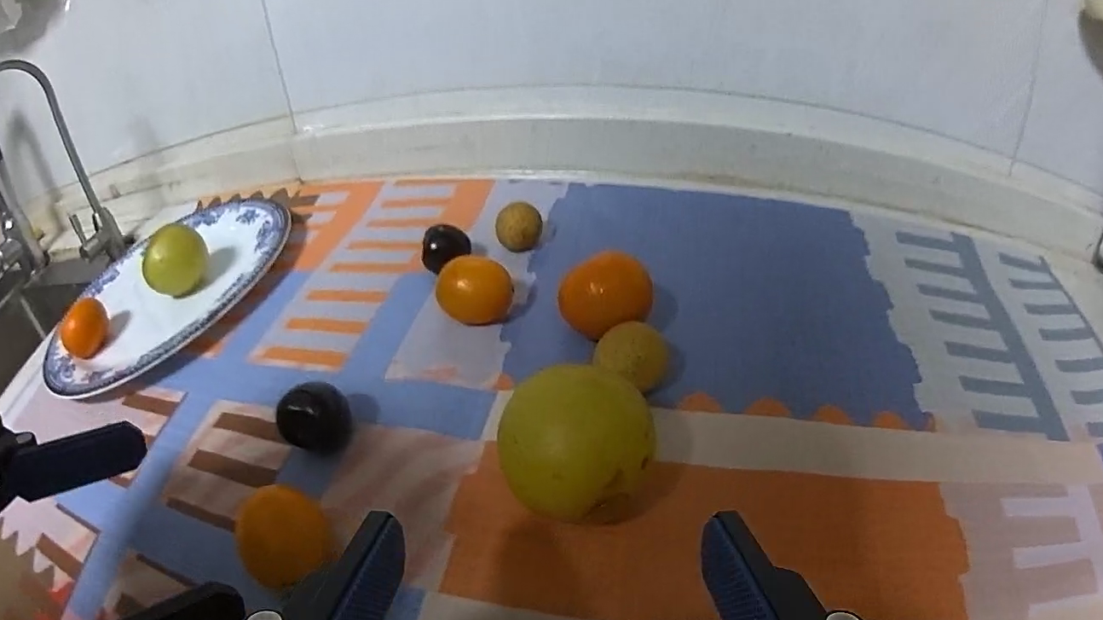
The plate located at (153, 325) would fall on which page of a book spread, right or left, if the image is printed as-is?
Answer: Left
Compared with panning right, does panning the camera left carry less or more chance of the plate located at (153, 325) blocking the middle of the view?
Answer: More
